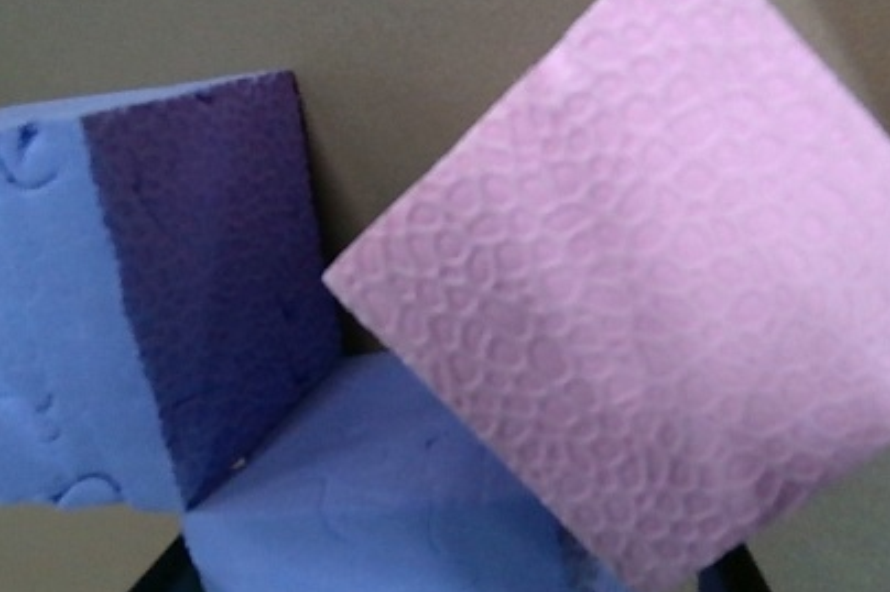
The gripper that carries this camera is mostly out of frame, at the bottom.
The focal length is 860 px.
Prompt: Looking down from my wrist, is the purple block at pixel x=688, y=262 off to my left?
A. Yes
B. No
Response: B

